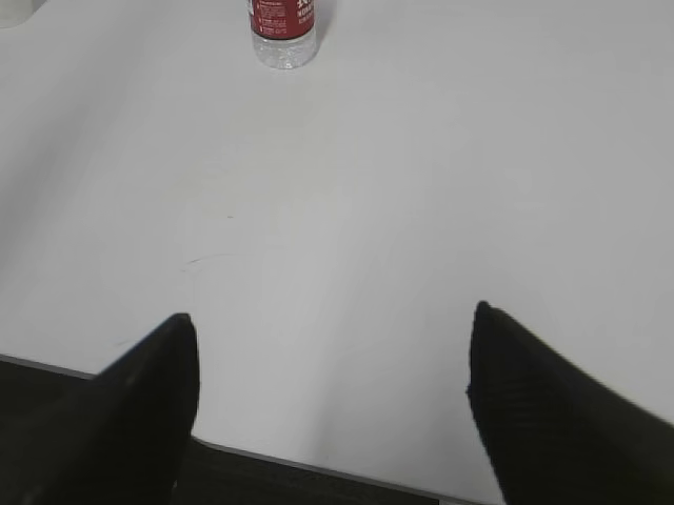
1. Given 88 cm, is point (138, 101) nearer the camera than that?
yep
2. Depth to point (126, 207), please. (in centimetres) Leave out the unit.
41.2
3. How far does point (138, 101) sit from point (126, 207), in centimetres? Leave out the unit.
12.6
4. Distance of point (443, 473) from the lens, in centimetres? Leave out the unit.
30.3
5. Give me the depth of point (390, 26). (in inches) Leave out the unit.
21.8
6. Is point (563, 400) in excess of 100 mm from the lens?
nope
